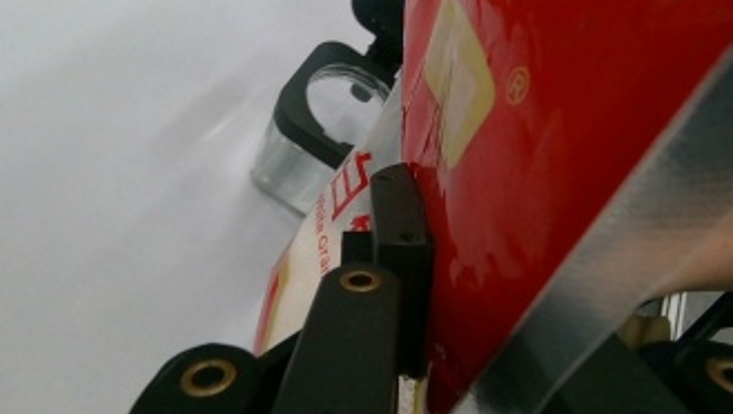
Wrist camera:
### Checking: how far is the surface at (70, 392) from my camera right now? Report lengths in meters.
Estimated at 0.236 meters.

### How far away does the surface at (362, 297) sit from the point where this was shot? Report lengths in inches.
2.7 inches.

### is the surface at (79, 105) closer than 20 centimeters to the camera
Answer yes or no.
no

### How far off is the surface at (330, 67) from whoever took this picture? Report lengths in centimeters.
Around 28.0 centimeters.

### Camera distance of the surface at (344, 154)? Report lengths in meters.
Estimated at 0.254 meters.

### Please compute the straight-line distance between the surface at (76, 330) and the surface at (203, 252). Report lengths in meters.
The distance is about 0.075 meters.

